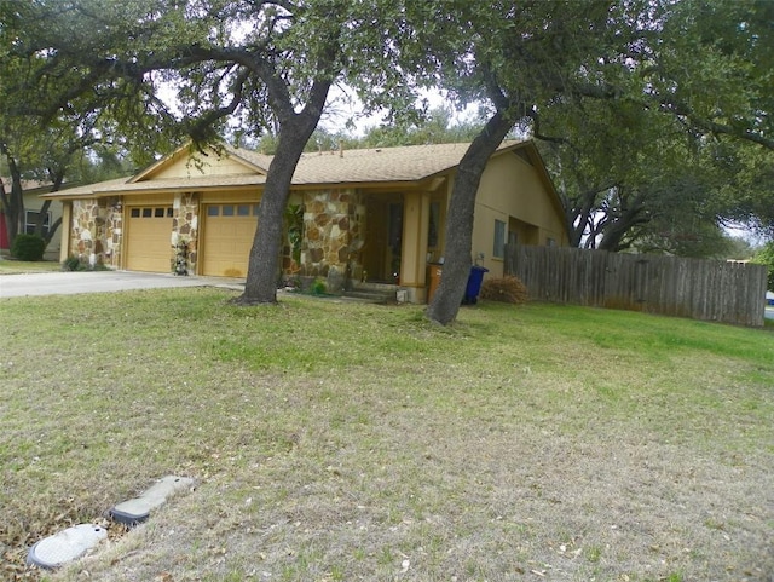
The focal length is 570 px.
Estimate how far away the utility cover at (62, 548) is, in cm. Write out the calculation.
Opposite edges: (28, 563), (104, 528)
Real size ≈ 40.0 cm
Size in the image = √((104 - 28)² + (563 - 528)²) = 84 px
Distance from the camera = focal length · real size / size in the image = 570 · 40.0 / 84 = 271.4 cm
